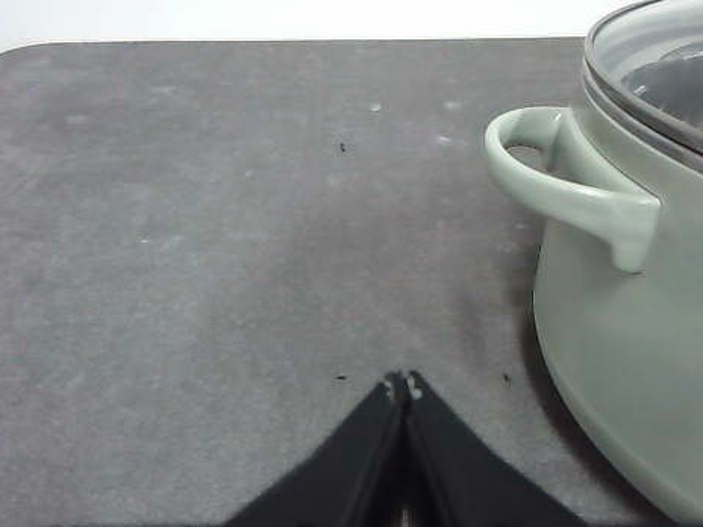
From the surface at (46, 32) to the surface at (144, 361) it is 551mm.
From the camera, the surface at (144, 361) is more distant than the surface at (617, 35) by 55mm.
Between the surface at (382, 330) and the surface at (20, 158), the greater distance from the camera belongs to the surface at (20, 158).
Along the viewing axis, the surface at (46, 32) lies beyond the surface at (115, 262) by 349mm.
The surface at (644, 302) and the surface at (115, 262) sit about 288mm from each other.
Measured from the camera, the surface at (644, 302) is 200mm away.
